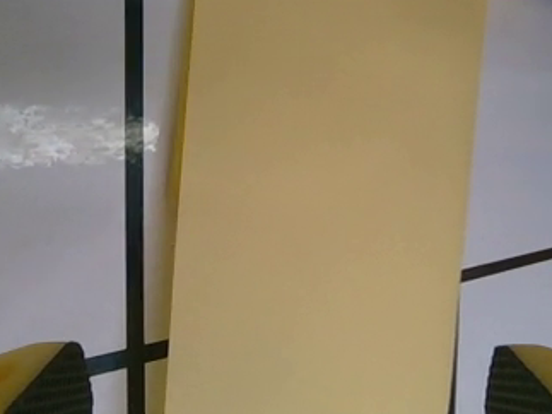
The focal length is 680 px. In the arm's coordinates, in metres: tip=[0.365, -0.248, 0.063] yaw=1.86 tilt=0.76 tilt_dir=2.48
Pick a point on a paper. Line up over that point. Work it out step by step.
Paper: pixel (325, 211)
Going straight down, the gripper lands at: (125, 288)
Gap right in the image: about 0.052 m
Gap up in the image: about 0.011 m
Image right, in the arm's axes = (cos(yaw), sin(yaw)) = (cos(1.86), sin(1.86)) = (-0.285, 0.958)
Image up, in the arm's axes = (-sin(yaw), cos(yaw)) = (-0.958, -0.285)
Move = gap right * image right + gap up * image up = 0.052 * (-0.285, 0.958) + 0.011 * (-0.958, -0.285) = (-0.025, 0.047) m
Goal = tip + move = (0.365, -0.248) + (-0.025, 0.047) = (0.340, -0.201) m
Length of the move = sqrt((-0.025)^2 + 0.047^2) = 0.053 m
Lined up before the move (within 0.02 m)? 0.053 >= 0.02, so no
